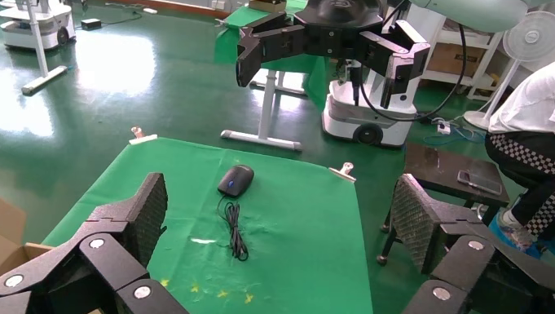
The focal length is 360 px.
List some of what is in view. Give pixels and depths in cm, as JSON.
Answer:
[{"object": "mouse", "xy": [235, 180], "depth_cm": 80.5}]

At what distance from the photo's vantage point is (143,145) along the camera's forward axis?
918 millimetres

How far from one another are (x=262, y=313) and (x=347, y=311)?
0.140 meters

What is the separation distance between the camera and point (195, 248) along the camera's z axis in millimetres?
650

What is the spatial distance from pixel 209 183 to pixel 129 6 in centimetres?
446.2

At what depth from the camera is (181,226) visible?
0.693m

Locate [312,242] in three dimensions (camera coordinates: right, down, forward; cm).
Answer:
(6.8, 16.8, 69.6)

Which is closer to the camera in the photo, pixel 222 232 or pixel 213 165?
pixel 222 232

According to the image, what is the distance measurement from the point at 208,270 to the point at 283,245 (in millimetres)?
153

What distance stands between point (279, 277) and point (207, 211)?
0.214 m

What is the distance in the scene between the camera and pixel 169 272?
59.7 centimetres

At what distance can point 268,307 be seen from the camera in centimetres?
56.6

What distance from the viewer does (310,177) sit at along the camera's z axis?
87.7 centimetres

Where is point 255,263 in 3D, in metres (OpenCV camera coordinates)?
(-0.041, 0.192, 0.637)

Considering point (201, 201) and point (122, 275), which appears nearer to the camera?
point (122, 275)

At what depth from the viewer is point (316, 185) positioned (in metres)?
0.850

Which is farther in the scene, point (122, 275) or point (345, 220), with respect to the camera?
point (345, 220)

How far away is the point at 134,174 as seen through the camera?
817 mm
